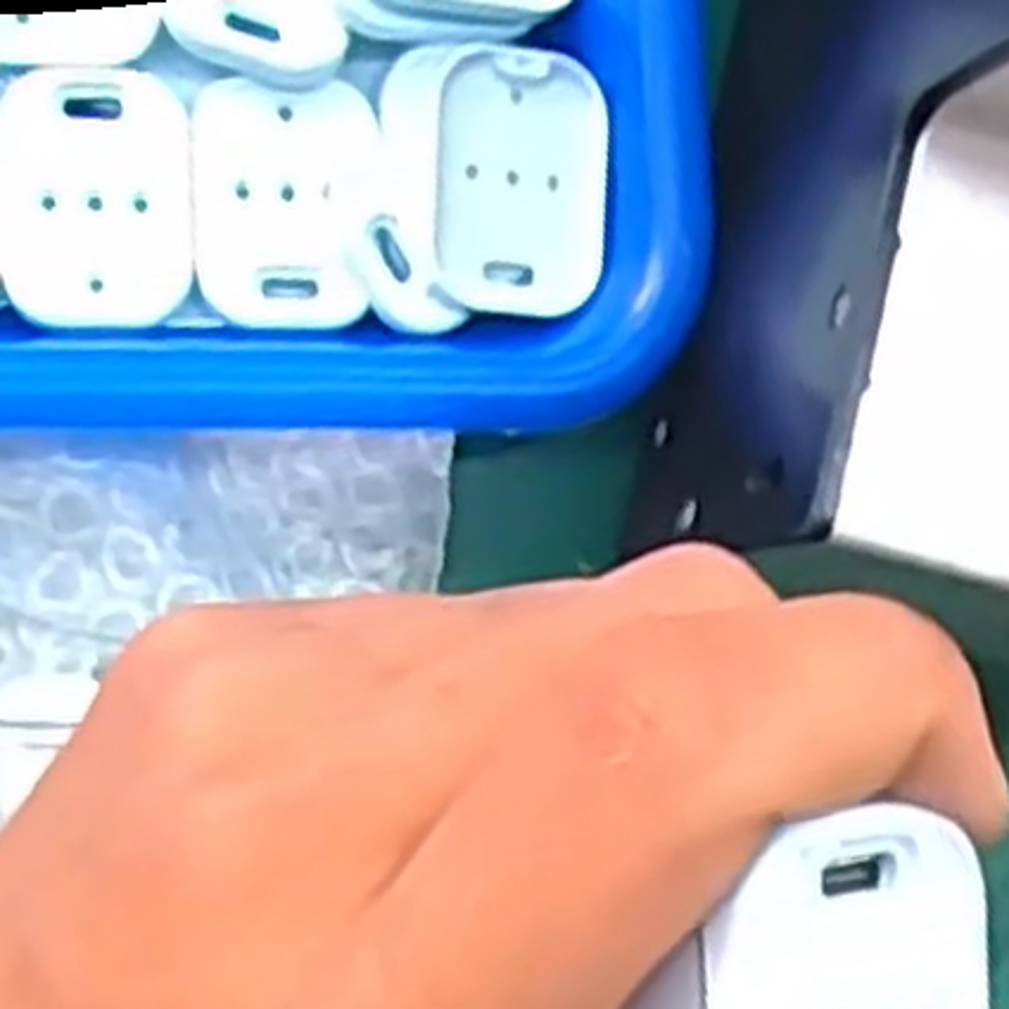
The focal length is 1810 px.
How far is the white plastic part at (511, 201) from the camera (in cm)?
27.8
